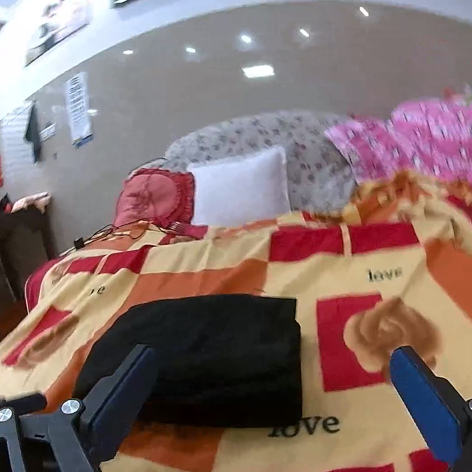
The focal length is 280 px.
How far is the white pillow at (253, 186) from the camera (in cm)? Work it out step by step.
Physical size ≈ 34.7 cm
Edges: (195, 199), (286, 180)
Size in pixels = √((286 - 195)² + (199 - 180)²) = 93 px
Depth = focal length · physical size / size in pixels = 280 · 34.7 / 93 = 104.5 cm
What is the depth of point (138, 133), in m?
1.334
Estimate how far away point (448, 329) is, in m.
0.251
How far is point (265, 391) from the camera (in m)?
0.177
